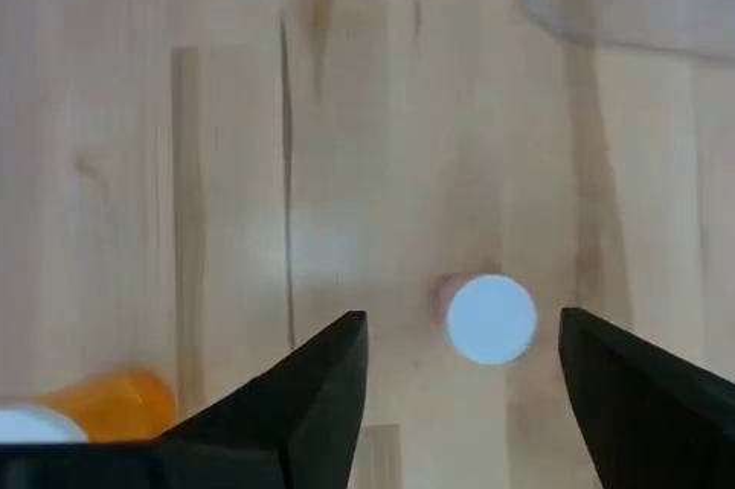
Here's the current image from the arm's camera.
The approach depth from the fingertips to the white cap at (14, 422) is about 9 millimeters.
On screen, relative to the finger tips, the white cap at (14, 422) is lower.
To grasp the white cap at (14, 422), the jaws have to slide left.
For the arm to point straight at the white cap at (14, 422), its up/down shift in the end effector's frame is 32 millimeters down.
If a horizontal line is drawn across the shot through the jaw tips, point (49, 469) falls below it.
